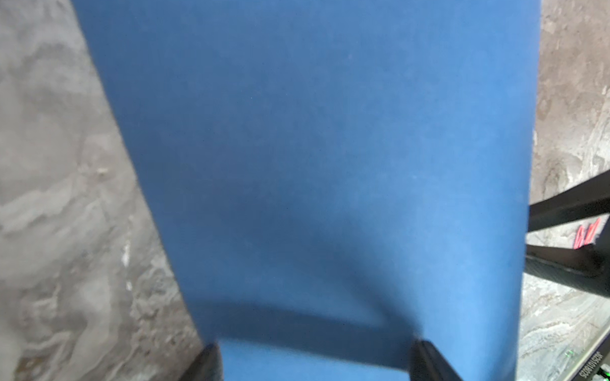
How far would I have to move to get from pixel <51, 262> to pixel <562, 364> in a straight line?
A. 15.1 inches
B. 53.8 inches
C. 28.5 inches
A. 15.1 inches

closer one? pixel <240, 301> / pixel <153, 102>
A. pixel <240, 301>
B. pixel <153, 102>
B. pixel <153, 102>

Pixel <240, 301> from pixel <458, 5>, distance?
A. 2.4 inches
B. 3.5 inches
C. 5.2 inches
B. 3.5 inches

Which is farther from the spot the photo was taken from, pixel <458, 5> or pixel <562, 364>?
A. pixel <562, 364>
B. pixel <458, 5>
A. pixel <562, 364>

